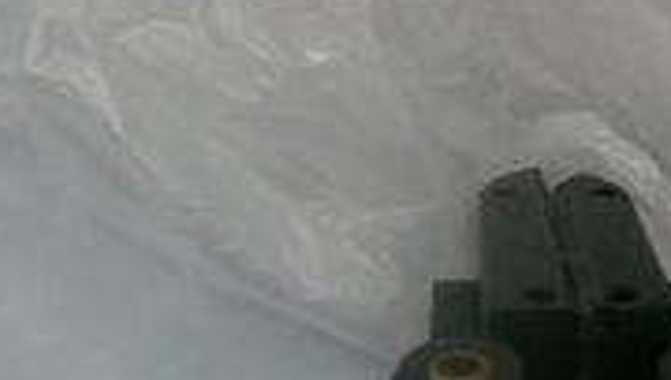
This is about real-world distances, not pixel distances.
Between pixel (333, 158) and pixel (497, 352), the distance is 63 mm.
Of pixel (363, 50) and pixel (516, 191), the one in front from the camera's view is pixel (516, 191).
The extra depth of pixel (333, 158) over pixel (497, 352) is 58 mm.
distance from pixel (363, 50) to pixel (516, 191) is roughly 46 mm
From the lens, pixel (404, 42) is about 134 mm away.
The estimated depth of pixel (430, 374) from the camera is 67 mm.
